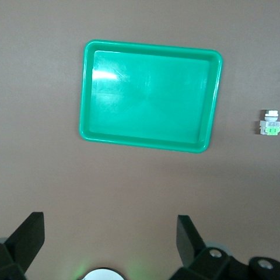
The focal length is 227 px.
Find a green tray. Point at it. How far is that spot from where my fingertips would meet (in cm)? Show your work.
Where the fingertips would meet: pixel (110, 227), depth ≈ 16.4 cm
Green tray: pixel (87, 87), depth ≈ 58.4 cm
Ahead = object depth - fingertip depth = 58.4 - 16.4 = 42.0 cm
Right of the fingertips ≈ -8.7 cm
Down from the fingertips ≈ -20.4 cm
Straight-line distance = √(ahead² + right² + down²) = √(42.0² + (-8.7)² + (-20.4)²) = 47.5 cm
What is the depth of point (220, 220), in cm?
64.2
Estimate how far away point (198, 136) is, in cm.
59.7
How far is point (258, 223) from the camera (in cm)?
63.6
